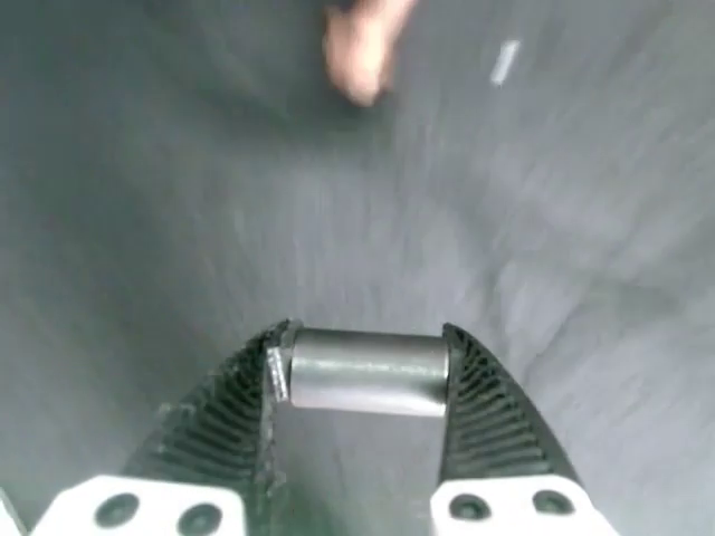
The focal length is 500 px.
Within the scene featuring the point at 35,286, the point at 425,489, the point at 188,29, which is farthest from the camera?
the point at 425,489

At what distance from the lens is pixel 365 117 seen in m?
0.17

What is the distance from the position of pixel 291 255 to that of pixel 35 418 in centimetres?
15.2

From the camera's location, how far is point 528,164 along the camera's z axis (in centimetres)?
16.9

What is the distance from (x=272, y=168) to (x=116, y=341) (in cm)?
10.2

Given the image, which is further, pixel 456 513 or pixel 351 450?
pixel 351 450

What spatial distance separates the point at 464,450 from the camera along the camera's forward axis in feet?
0.29

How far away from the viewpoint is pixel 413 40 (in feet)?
0.51

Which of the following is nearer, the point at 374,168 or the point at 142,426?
the point at 374,168

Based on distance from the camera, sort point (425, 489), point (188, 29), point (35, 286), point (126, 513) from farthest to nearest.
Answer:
1. point (425, 489)
2. point (35, 286)
3. point (188, 29)
4. point (126, 513)

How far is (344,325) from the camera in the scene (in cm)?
19.9

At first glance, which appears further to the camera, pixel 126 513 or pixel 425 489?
pixel 425 489

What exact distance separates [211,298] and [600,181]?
14.8 cm

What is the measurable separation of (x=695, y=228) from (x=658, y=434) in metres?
0.10

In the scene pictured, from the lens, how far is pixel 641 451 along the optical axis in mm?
224

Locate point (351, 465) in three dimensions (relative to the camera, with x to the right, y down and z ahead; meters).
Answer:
(-0.009, 0.093, 0.237)

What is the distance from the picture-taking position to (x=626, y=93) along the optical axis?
0.523 feet

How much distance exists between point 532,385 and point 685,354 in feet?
0.20

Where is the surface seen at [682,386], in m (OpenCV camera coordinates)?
(0.128, 0.048, 0.206)

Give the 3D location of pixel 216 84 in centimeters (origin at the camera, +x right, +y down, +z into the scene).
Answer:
(-4.9, -5.9, 16.3)

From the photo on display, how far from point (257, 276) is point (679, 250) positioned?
154 millimetres

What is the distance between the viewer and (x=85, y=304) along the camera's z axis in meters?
0.20

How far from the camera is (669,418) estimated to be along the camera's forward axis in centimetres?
21.4
